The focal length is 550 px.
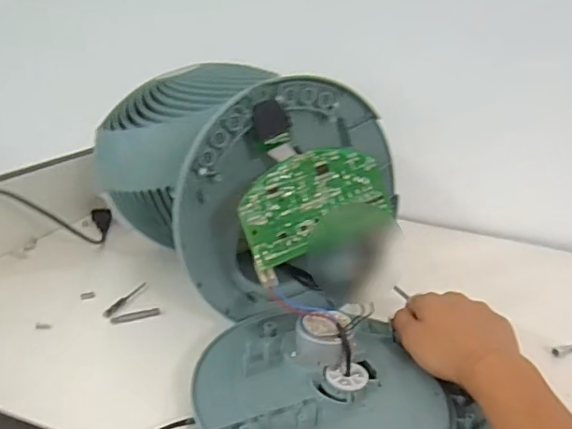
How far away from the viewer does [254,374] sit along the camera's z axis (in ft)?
1.451

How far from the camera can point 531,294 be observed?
0.648 metres

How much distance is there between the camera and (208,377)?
17.16 inches

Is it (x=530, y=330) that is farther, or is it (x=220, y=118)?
(x=530, y=330)

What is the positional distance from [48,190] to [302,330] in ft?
1.379

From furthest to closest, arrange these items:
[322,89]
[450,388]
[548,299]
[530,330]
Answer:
[548,299], [530,330], [322,89], [450,388]

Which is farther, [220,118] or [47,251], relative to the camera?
[47,251]

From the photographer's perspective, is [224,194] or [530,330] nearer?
[224,194]

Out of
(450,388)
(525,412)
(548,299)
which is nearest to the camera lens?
(525,412)

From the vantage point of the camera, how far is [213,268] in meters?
0.512

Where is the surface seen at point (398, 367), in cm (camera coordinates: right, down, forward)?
(9.6, 13.0, 46.7)

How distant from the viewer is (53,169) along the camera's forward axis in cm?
71.4

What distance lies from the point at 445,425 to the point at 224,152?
0.937 ft

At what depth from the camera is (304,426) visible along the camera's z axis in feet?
1.298

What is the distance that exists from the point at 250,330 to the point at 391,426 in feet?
0.502

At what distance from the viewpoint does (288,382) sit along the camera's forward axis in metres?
0.436

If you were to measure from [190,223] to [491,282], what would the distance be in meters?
0.380

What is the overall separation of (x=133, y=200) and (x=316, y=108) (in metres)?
0.243

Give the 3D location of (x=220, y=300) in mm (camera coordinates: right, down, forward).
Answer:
(-61, 81, 517)

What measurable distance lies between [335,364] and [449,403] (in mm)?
96

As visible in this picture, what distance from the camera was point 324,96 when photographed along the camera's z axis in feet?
1.708

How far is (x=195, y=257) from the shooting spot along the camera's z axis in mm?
491

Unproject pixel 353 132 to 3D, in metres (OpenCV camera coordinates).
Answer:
(0.067, -0.081, 0.549)
